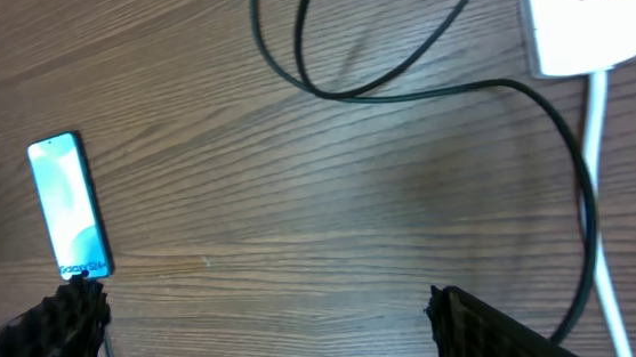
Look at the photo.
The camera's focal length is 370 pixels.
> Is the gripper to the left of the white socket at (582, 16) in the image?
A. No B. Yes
B.
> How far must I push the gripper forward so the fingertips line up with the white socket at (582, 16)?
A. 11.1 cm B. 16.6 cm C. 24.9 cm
B.
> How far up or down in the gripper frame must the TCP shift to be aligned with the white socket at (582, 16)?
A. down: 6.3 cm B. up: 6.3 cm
B.
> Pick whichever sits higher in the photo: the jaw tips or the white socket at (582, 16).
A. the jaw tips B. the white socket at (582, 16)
B.
